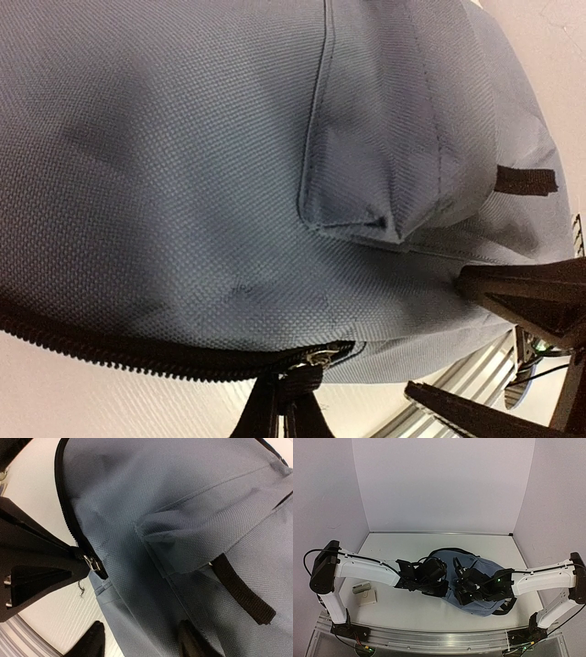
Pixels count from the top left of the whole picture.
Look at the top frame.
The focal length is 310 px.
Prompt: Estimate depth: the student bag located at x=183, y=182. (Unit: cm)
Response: 9.2 cm

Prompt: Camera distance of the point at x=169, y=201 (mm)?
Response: 89 mm

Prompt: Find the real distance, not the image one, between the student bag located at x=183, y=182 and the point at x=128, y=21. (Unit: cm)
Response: 7.4 cm

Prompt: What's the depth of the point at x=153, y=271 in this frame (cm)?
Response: 8.3 cm

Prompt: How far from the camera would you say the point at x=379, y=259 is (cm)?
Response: 11.2 cm

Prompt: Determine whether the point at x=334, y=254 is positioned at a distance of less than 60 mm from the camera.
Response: No

